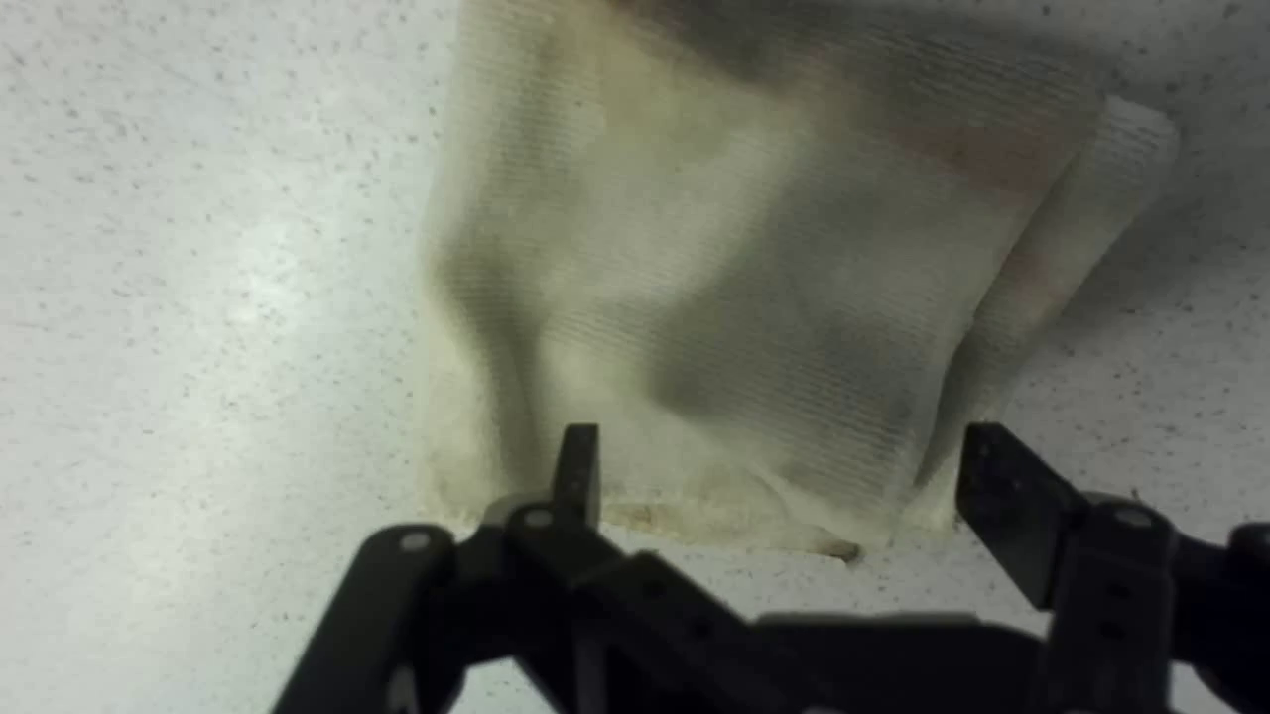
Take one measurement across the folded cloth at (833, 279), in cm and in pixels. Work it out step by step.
Actual size ≈ 15.3 cm
Edges: (427, 243), (1069, 300)
Apparent size = √((1069 - 427)² + (300 - 243)²) = 645 px
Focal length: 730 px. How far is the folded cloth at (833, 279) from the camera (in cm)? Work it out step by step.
Distance from the camera = focal length · actual size / apparent size = 730 · 15.3 / 645 = 17.3 cm
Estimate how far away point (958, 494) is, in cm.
16.3
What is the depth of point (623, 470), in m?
0.20
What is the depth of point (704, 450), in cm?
19.4
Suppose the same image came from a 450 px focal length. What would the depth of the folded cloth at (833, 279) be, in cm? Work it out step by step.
Distance from the camera = focal length · actual size / apparent size = 450 · 15.3 / 645 = 10.7 cm
